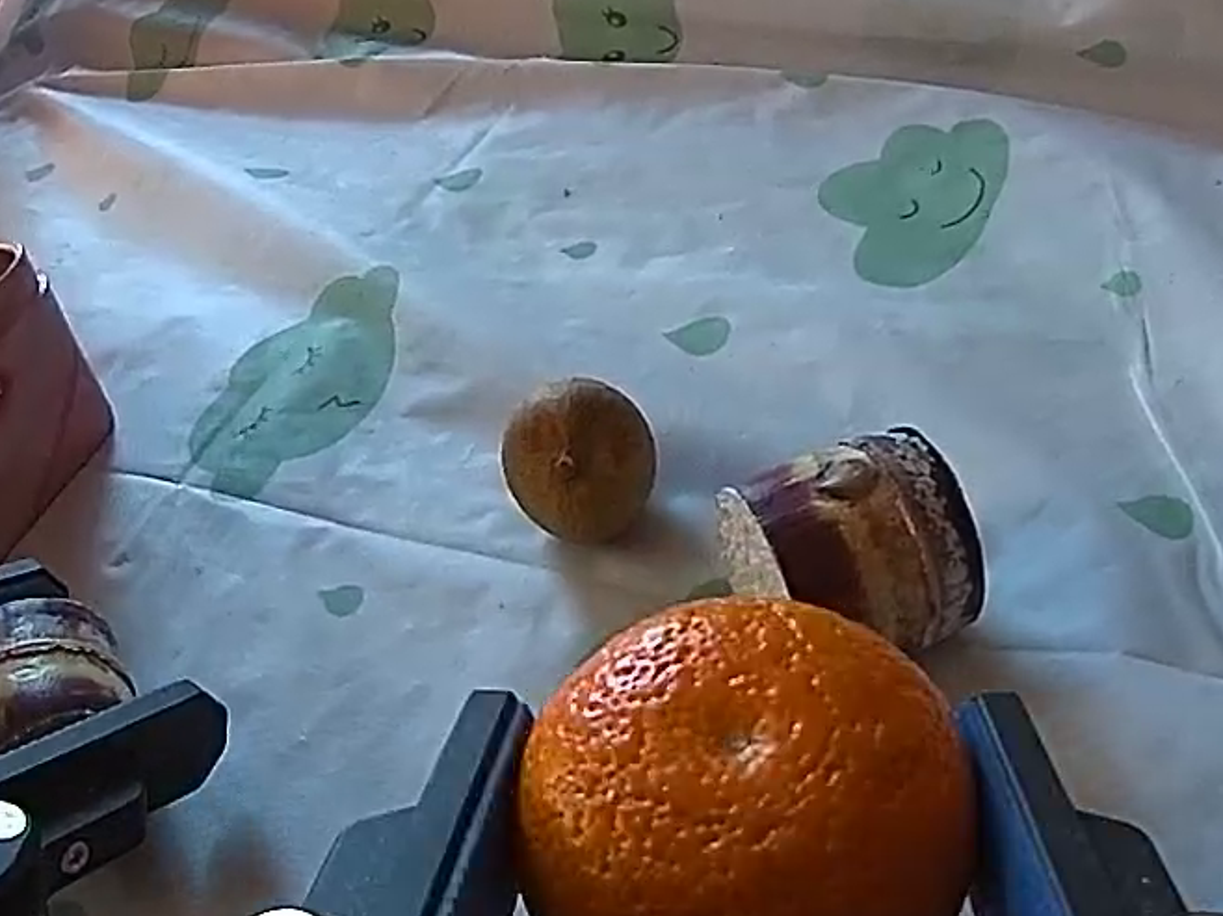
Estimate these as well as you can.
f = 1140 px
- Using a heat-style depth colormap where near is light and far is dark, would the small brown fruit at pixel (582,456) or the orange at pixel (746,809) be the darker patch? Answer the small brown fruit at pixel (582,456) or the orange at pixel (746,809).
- the small brown fruit
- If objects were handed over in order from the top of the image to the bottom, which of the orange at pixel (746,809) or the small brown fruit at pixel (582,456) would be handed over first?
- the small brown fruit
